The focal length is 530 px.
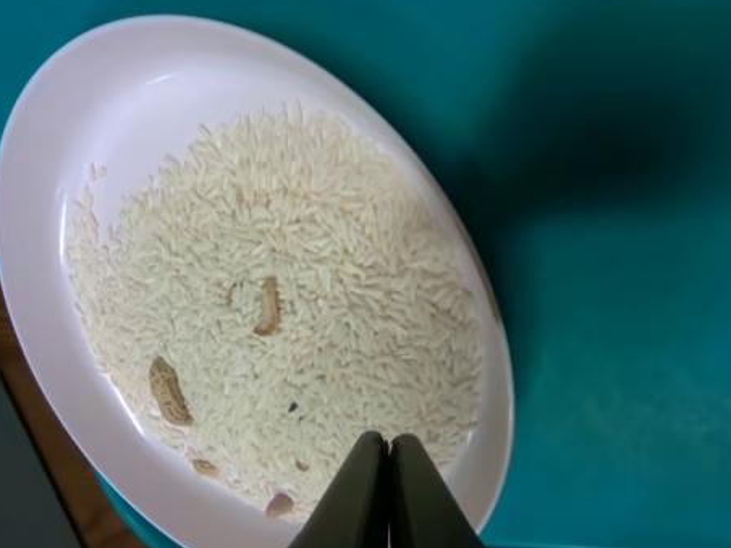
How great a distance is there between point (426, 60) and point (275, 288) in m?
0.075

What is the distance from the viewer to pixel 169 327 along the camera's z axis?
7.29 inches

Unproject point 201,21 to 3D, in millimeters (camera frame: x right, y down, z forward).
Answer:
(-40, -62, 129)

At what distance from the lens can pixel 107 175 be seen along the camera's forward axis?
0.579 feet

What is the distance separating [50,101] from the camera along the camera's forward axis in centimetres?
15.8

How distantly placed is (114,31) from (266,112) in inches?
1.74

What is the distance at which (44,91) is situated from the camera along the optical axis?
0.509ft

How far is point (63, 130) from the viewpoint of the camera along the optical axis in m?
0.167

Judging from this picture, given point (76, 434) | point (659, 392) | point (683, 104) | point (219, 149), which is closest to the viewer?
point (683, 104)

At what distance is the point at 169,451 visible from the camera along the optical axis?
208 mm

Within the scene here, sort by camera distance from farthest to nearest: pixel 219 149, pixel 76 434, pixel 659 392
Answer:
1. pixel 76 434
2. pixel 219 149
3. pixel 659 392

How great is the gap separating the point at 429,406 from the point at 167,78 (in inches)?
4.66

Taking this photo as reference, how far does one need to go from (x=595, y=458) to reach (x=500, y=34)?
0.111 meters

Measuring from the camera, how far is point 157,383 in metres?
0.196

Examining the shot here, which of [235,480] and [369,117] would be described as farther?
[235,480]

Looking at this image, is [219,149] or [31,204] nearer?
[219,149]

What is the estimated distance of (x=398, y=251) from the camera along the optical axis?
5.29 inches

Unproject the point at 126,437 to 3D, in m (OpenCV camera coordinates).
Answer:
(-0.094, 0.065, 0.211)

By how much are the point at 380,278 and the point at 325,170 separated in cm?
3.2

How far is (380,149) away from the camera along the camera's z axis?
128mm

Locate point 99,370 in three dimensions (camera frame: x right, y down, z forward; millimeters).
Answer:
(-106, 39, 212)

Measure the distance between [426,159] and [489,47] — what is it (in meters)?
0.030
